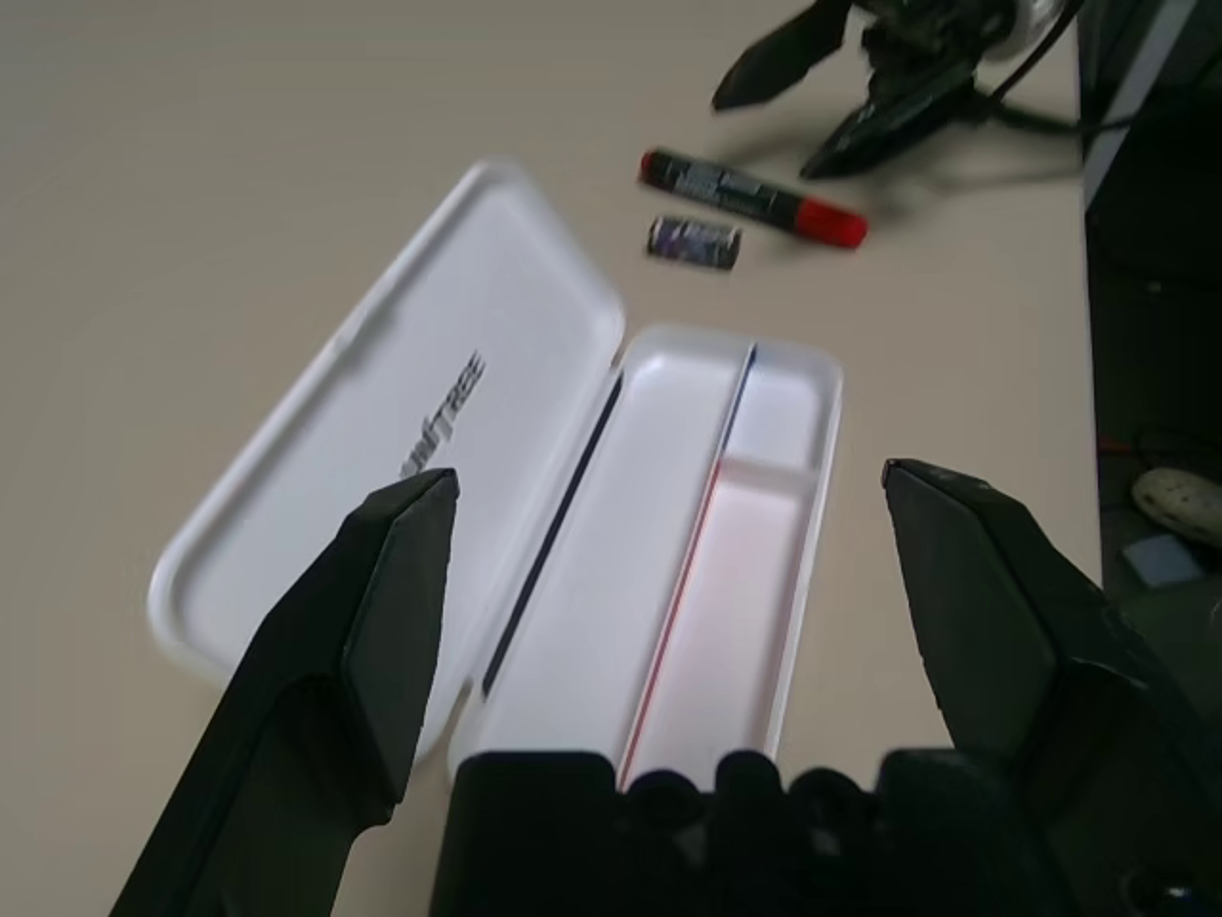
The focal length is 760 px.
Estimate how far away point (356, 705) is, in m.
0.080
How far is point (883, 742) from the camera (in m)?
0.218
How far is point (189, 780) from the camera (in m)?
0.067
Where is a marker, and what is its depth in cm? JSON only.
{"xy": [694, 180], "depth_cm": 39.1}
